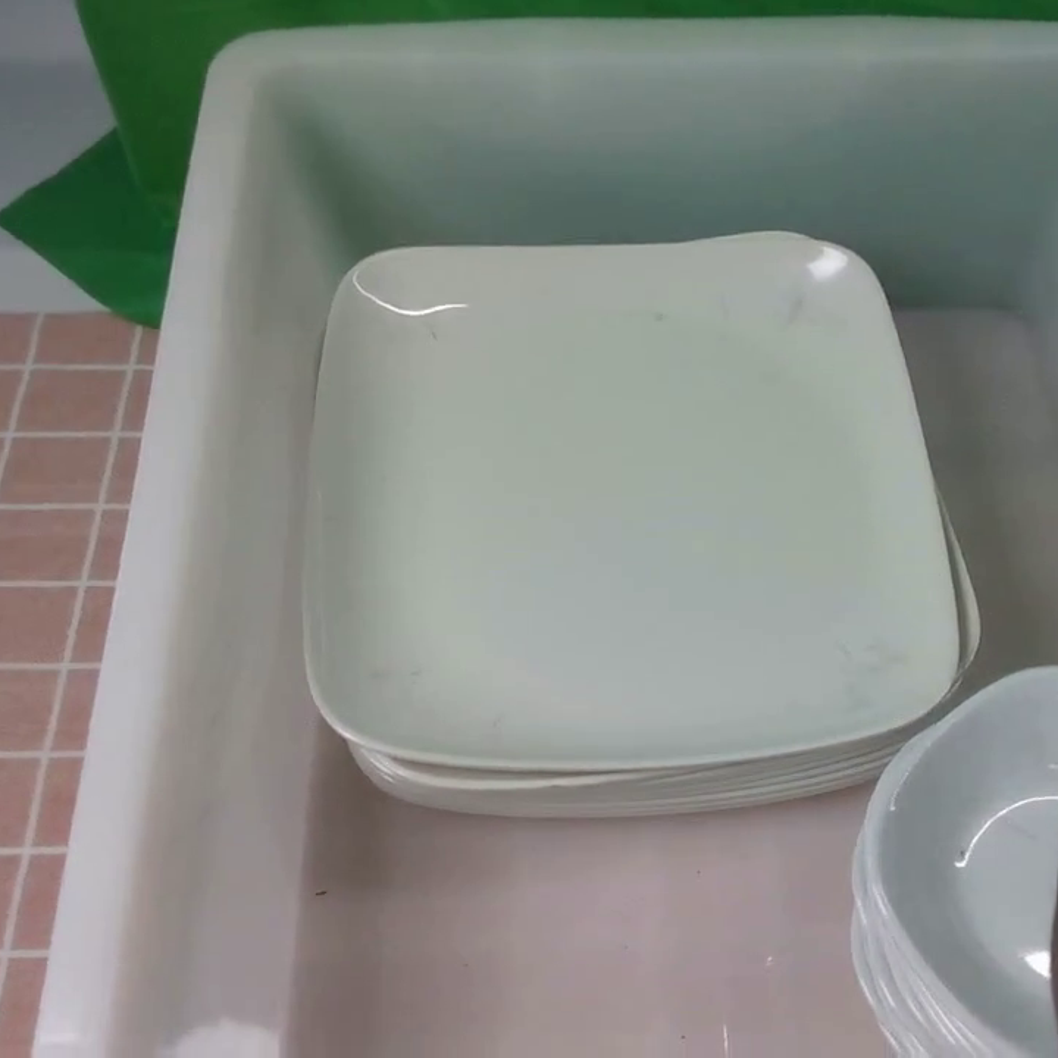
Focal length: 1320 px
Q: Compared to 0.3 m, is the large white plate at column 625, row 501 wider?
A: no
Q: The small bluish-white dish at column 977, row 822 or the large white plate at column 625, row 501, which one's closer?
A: small bluish-white dish
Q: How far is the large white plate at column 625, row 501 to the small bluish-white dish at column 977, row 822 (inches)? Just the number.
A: 7.4
